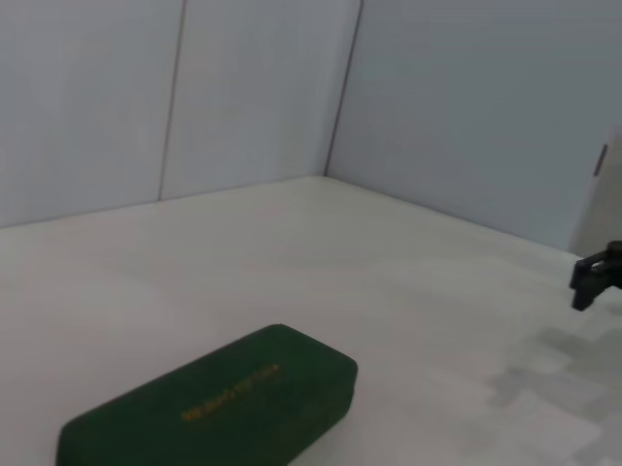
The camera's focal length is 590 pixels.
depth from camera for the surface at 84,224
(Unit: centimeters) about 55.7 centimeters
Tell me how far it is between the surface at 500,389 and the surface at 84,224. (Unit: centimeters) about 38.8 centimeters
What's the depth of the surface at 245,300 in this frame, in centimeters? about 47.5 centimeters
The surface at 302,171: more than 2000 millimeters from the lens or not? no
